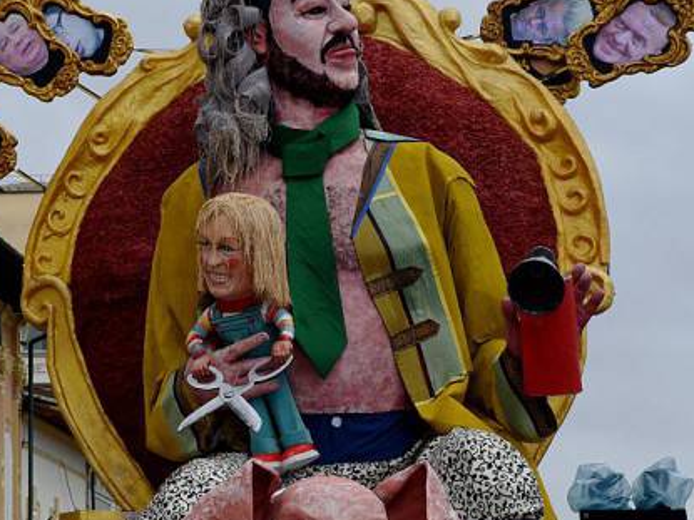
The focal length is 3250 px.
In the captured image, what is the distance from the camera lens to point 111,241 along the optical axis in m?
17.3

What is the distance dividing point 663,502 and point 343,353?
1.99 metres

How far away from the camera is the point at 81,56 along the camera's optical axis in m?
17.5

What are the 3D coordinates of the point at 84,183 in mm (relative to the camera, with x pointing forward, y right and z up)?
(17344, -1403, 411)

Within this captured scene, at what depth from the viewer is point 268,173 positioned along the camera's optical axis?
16220 millimetres

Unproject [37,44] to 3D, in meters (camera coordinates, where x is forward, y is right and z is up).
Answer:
(17.43, -1.66, 1.16)

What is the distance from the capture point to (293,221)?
52.7ft

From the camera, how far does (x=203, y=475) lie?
15660 millimetres

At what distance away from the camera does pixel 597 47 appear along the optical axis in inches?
692

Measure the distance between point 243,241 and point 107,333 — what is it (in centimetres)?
188

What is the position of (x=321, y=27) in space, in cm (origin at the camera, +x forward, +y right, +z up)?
(1626, -13, 116)

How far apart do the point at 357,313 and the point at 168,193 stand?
1.27m

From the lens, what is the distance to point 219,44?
53.8 ft

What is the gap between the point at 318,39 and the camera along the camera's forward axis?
53.3 feet

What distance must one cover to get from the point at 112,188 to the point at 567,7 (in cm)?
267

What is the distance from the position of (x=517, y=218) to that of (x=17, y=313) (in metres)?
30.1

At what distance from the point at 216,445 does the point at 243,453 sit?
19cm

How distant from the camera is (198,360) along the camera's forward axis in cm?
1586
